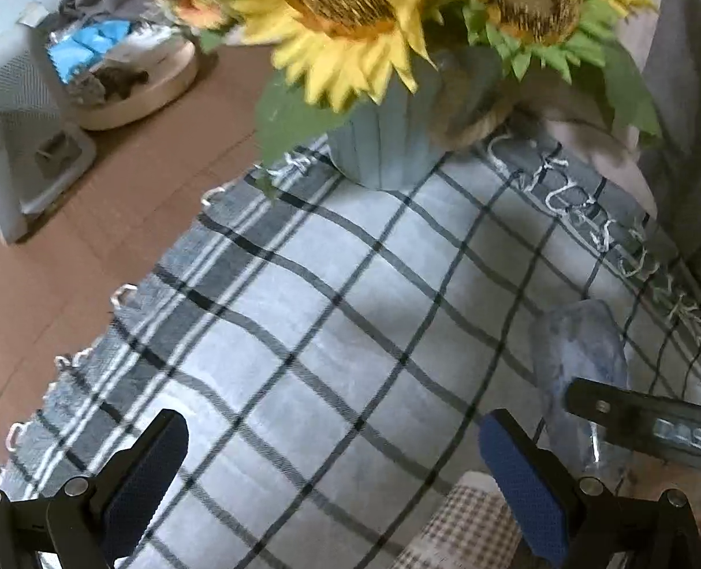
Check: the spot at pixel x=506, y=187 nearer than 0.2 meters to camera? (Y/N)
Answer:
N
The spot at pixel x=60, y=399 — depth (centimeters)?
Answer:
19.2 centimeters
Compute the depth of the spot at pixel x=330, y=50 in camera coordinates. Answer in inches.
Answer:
4.4 inches
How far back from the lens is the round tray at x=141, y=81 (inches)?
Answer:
12.0 inches
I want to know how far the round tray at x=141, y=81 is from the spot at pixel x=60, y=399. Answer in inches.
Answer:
13.4 inches
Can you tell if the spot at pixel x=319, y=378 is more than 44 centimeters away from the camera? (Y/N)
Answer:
N
